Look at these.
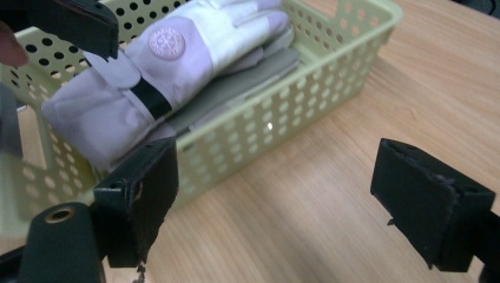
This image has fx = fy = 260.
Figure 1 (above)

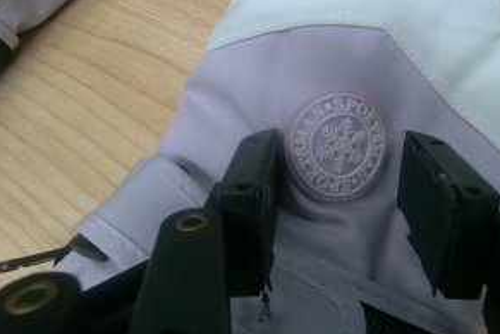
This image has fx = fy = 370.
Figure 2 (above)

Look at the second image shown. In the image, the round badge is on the right.
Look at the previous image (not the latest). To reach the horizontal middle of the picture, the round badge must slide right.
